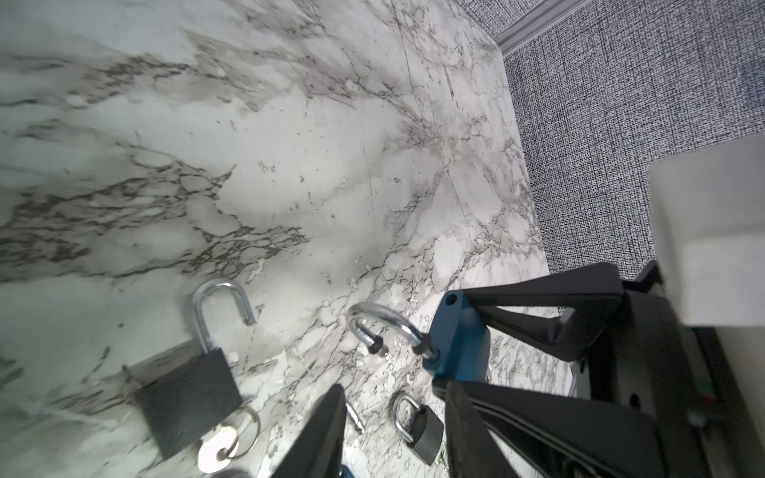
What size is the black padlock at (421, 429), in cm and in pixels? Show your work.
Real span: about 5.6 cm
Edges: (395, 400), (439, 449)
Span in the image = sqrt((439 - 395)^2 + (449 - 400)^2) = 66 px
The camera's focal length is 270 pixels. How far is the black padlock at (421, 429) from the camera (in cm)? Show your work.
Distance = focal length * real span / span in the image = 270 * 5.6 / 66 = 22.9 cm
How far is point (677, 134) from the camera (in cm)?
48.1
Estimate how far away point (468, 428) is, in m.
0.077
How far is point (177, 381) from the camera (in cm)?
11.2
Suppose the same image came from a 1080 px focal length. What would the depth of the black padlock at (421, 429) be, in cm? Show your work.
Distance = focal length * real span / span in the image = 1080 * 5.6 / 66 = 91.6 cm
